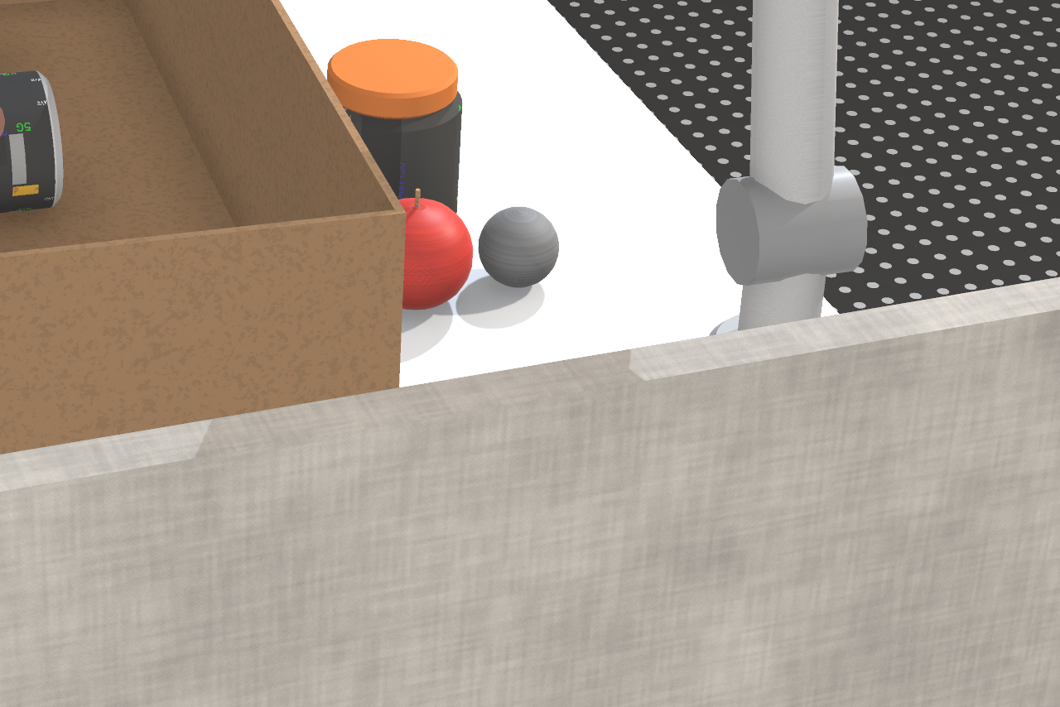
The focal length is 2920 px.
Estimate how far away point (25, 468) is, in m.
0.904
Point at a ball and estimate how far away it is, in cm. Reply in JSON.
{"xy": [518, 247], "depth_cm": 152.2}
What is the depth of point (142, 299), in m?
1.242
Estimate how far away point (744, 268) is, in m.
1.403
